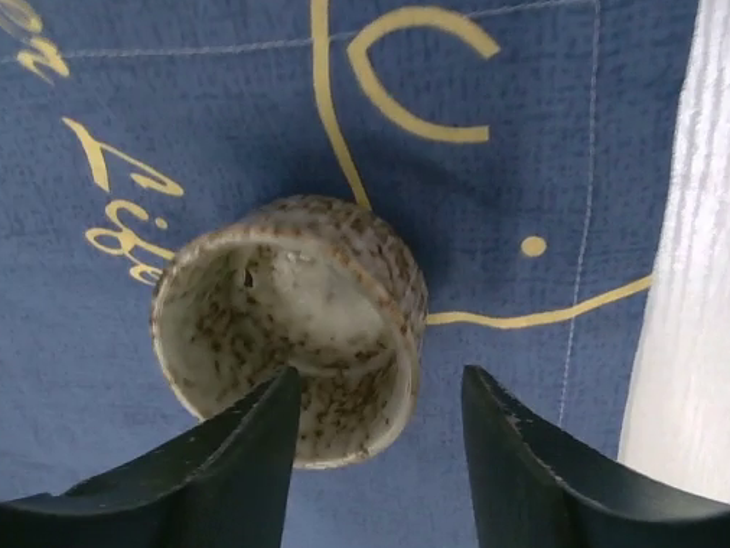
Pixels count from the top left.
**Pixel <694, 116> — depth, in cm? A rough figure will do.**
roughly 13 cm

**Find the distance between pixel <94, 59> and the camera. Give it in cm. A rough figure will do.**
roughly 15 cm

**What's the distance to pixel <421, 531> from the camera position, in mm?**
roughly 239 mm

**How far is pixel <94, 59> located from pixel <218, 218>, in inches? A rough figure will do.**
roughly 2 in

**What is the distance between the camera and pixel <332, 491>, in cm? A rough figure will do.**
roughly 24 cm

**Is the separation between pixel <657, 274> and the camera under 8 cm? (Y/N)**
N

